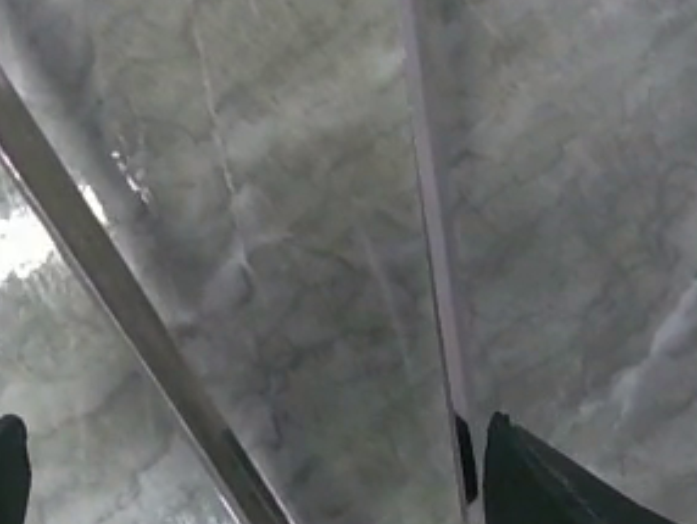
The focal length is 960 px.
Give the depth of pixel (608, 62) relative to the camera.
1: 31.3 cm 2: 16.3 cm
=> 2
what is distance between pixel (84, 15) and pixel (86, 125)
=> 1.8 cm
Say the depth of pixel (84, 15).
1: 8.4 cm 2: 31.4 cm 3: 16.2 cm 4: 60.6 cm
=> 3
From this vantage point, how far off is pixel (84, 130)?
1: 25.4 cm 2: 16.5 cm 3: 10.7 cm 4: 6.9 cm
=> 2
